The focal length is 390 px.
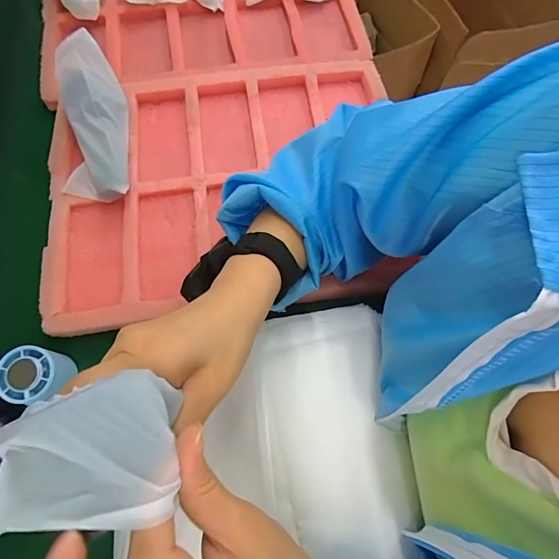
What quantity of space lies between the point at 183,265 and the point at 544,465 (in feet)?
1.19

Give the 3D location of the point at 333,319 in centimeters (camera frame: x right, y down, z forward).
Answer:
(5.6, 4.3, 40.7)

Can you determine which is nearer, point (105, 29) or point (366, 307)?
point (366, 307)

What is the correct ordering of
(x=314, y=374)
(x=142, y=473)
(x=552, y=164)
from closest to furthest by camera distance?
(x=142, y=473), (x=552, y=164), (x=314, y=374)

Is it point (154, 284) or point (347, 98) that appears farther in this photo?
point (347, 98)

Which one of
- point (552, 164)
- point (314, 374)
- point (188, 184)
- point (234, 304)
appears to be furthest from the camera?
point (188, 184)

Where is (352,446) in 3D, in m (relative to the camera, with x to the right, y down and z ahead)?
(0.067, 0.155, 0.356)

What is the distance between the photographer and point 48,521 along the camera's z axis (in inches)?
5.60

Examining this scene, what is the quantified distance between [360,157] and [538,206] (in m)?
0.12

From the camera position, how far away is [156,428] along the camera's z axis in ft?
0.56

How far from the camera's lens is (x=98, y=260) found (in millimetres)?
453

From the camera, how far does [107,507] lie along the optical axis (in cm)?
14.4

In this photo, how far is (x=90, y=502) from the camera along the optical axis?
5.74 inches

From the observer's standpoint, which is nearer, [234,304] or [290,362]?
[234,304]

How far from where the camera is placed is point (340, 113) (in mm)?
376

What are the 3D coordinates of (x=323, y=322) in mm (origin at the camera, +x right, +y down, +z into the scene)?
(46, 45, 407)

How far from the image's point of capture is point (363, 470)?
0.35m

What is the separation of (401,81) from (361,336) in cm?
95.3

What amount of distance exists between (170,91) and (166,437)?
0.49 meters

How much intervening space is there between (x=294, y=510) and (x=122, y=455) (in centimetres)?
23.4

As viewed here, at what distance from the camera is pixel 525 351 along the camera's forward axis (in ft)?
0.66

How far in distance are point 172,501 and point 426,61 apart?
119.6cm

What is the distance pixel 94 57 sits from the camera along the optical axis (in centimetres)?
46.8
